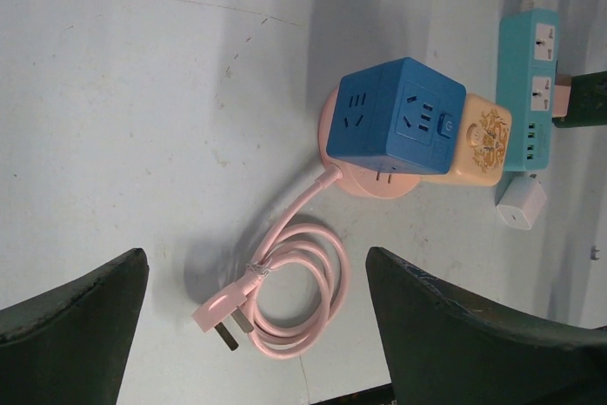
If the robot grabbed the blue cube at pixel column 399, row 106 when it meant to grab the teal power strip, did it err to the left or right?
left
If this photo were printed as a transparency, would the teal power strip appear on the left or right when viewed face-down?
left
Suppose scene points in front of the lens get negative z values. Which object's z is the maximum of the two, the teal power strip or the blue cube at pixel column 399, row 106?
the blue cube
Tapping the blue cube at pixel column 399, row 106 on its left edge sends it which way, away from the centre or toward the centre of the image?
away from the centre
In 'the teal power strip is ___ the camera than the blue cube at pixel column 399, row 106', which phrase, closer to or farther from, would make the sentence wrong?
closer to
